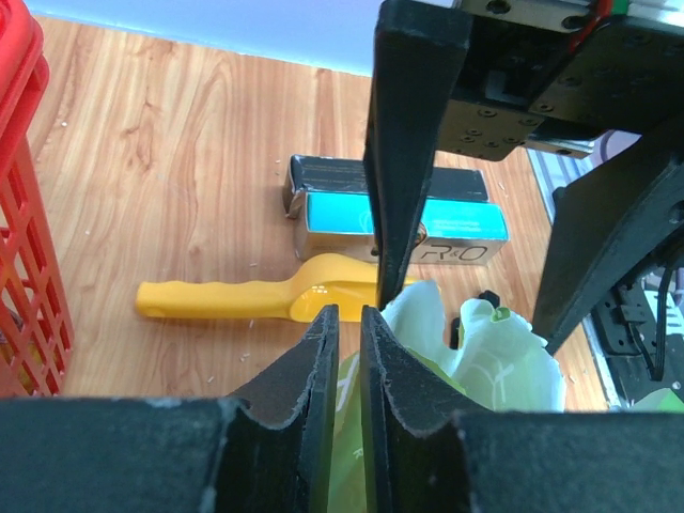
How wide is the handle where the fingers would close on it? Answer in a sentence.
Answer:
The handle has a width of 2.6 centimetres.
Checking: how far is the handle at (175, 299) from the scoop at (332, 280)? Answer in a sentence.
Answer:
The segment joining the handle at (175, 299) and the scoop at (332, 280) has a length of 11.5 centimetres.
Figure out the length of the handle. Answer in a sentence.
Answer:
Judging from the image, the handle is about 11.2 centimetres long.
